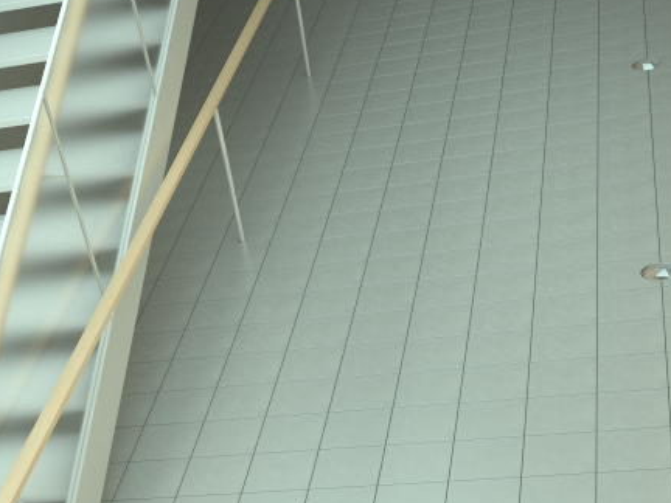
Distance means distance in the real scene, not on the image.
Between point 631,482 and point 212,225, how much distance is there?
3.94 m

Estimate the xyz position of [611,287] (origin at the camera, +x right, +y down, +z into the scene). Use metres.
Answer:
(1.43, 0.20, 7.31)

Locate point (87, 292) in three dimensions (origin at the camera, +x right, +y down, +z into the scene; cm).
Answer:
(-113, 18, 629)

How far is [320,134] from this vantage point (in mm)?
9955

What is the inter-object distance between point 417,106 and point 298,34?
2182 millimetres

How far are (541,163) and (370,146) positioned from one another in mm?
1280

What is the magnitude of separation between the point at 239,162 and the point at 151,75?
224cm

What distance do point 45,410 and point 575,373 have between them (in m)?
2.62

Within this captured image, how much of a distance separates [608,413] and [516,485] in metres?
0.65

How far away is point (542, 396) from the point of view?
6485 mm

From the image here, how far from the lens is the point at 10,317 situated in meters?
5.43

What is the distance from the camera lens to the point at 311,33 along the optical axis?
11924 mm

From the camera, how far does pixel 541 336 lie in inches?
275

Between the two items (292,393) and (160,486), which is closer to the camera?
(160,486)

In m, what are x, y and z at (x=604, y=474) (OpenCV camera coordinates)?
(1.18, 0.94, 5.84)

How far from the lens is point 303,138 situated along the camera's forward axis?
32.6 feet

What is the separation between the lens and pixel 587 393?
21.1ft

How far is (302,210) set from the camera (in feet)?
29.2

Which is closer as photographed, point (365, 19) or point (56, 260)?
point (56, 260)

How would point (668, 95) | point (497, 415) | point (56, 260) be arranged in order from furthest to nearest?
point (668, 95)
point (497, 415)
point (56, 260)

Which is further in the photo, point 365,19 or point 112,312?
point 365,19

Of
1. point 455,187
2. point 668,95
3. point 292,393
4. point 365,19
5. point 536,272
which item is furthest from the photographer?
point 365,19

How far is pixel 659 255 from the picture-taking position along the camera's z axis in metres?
7.54
